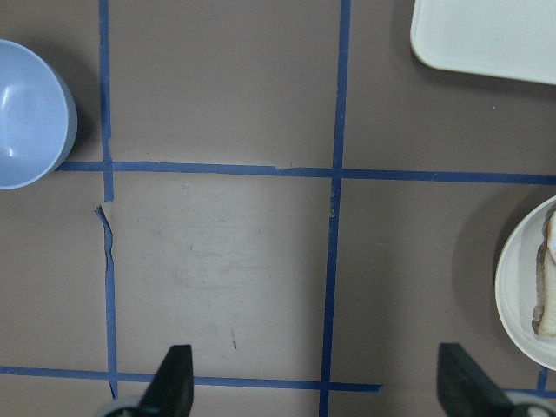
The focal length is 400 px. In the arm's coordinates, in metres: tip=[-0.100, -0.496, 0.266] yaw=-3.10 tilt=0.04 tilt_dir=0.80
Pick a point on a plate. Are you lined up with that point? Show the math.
Plate: pixel (516, 271)
Spot straight below the gripper: (299, 229)
Gap right in the image ≈ 0.228 m
Gap up in the image ≈ -0.045 m
Image right, in the arm's axes = (cos(yaw), sin(yaw)) = (cos(-3.10), sin(-3.10)) = (-0.999, -0.042)
Image up, in the arm's axes = (-sin(yaw), cos(yaw)) = (0.042, -0.999)
Move = gap right * image right + gap up * image up = 0.228 * (-0.999, -0.042) + (-0.045) * (0.042, -0.999) = (-0.230, 0.035) m
Target = tip + move = (-0.100, -0.496) + (-0.230, 0.035) = (-0.330, -0.461) m
Distance to move = sqrt((-0.230)^2 + 0.035^2) = 0.233 m
Lined up (within 0.02 m)? 0.233 >= 0.02, so no
